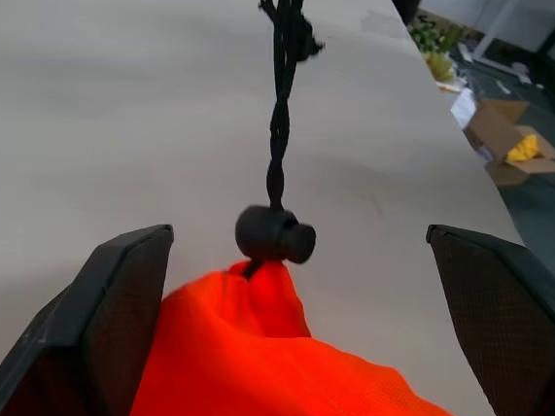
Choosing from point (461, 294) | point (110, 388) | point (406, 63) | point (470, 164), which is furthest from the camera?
point (406, 63)

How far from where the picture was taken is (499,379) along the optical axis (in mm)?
73

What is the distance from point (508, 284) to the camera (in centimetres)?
7.1

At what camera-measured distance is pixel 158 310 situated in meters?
0.09

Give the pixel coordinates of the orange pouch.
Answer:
(274,374)

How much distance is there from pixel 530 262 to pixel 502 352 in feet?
0.06

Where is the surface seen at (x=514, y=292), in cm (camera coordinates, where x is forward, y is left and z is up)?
(6.9, -4.3, -1.5)

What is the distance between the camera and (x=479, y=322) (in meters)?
0.08

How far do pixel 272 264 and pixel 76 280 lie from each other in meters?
0.05

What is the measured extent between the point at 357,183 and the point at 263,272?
0.13m

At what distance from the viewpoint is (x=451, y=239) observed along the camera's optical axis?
0.09m

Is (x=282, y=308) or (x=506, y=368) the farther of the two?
(x=282, y=308)

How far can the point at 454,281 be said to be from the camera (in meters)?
0.09

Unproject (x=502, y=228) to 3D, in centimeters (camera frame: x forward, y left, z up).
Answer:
(23.0, -13.4, -1.2)

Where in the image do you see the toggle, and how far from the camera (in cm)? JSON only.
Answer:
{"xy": [273, 236], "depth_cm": 9.6}

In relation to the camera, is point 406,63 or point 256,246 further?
point 406,63

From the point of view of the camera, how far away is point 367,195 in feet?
0.70

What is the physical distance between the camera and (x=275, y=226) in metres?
0.10
